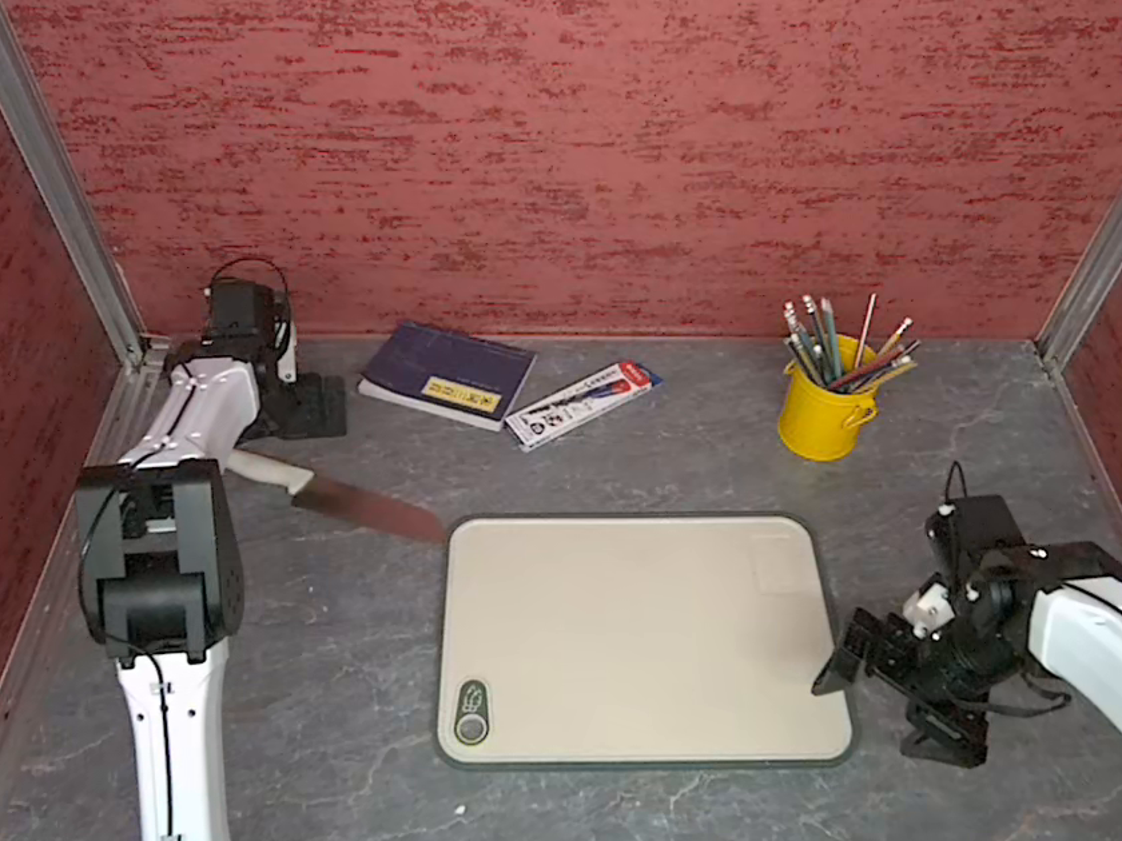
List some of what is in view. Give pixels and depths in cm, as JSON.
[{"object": "beige cutting board green rim", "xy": [565, 642], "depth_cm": 95.9}, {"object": "yellow metal pencil cup", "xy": [820, 423], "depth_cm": 107.1}, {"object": "coloured pencils bunch", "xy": [812, 335], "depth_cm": 107.2}, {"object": "dark blue notebook", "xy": [470, 381], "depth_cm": 117.9}, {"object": "white pen box", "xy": [607, 390], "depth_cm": 116.9}]
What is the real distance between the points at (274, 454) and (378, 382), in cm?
14.9
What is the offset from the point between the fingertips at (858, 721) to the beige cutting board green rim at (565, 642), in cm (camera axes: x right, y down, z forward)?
-25.5, -4.5, 11.2
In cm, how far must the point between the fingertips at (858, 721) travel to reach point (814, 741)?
6.4
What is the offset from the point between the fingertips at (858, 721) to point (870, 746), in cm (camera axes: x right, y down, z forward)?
2.8, 4.0, 5.4
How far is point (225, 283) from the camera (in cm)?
91.3
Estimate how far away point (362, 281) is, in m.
1.198
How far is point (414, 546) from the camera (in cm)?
104.2
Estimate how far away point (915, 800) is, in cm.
87.9
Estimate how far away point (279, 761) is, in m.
0.892
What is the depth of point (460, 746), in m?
0.895
